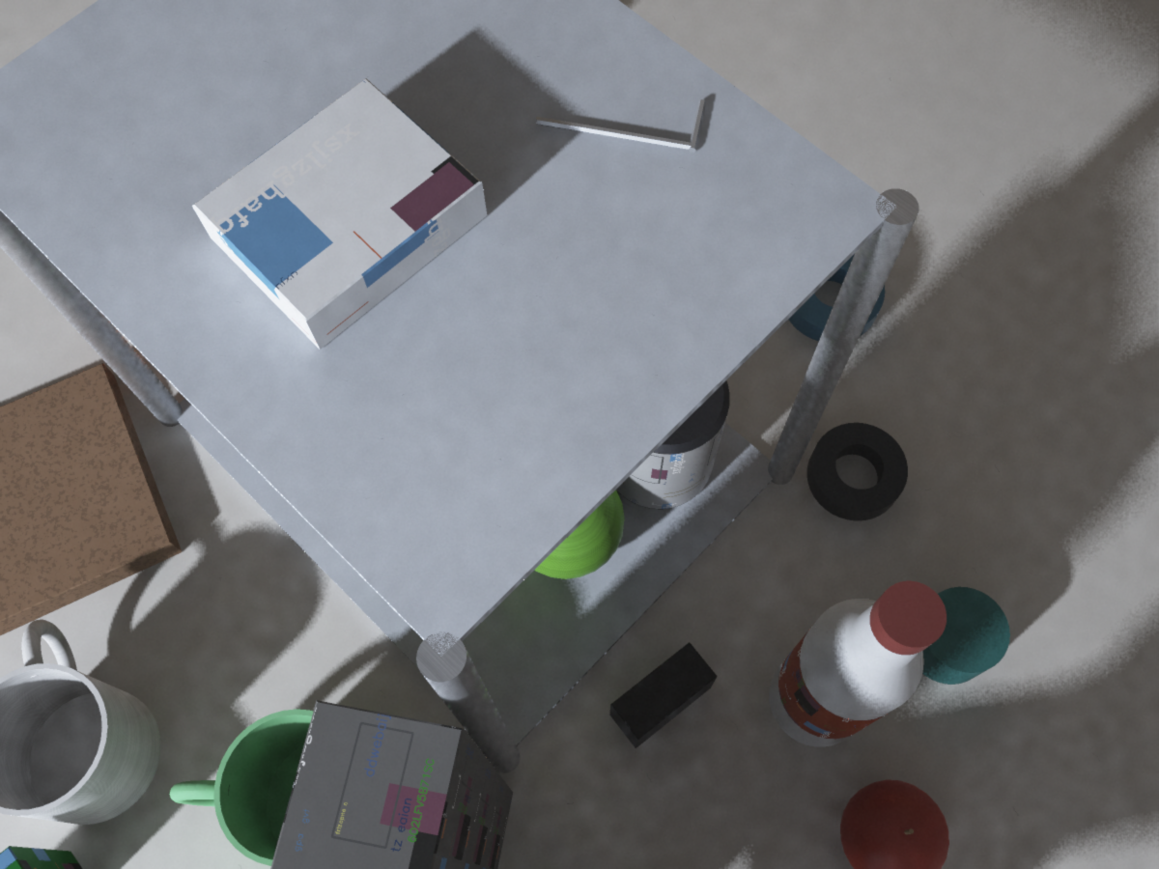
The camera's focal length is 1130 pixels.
Input: How far is the box seen at (662,694) away from the bottle seen at (856,664), in centimeters? Answer in a sentence.
Output: The box seen at (662,694) and the bottle seen at (856,664) are 15.5 cm apart.
Input: Quick check: how far is the mug seen at (69,739) from pixel (771,323), in centimeters? Answer in a sentence.
Output: The mug seen at (69,739) and pixel (771,323) sit about 52.4 cm from each other.
Input: the depth at the box seen at (662,694), in centimeters? Tell me briefly.
Output: The depth of the box seen at (662,694) is 67.2 cm.
Input: the depth at pixel (50,693), in centimeters? Answer in a sentence.
Output: In this image, the depth of pixel (50,693) is roughly 68.9 cm.
Input: Give the depth of the bottle seen at (856,664) relative to the camera. In centimeters, please. Answer in a sentence.
Output: The bottle seen at (856,664) is at a depth of 55.0 cm.
Input: depth check: the mug seen at (69,739) vs pixel (636,349), which is farther
Answer in a sentence.
Output: Comparing pixel (636,349) and the mug seen at (69,739), the more distant object is the mug seen at (69,739).
Input: How far off is pixel (558,686) from pixel (684,372), in centimeters? Tell me briefly.
Output: Pixel (684,372) and pixel (558,686) sit about 32.9 cm from each other.
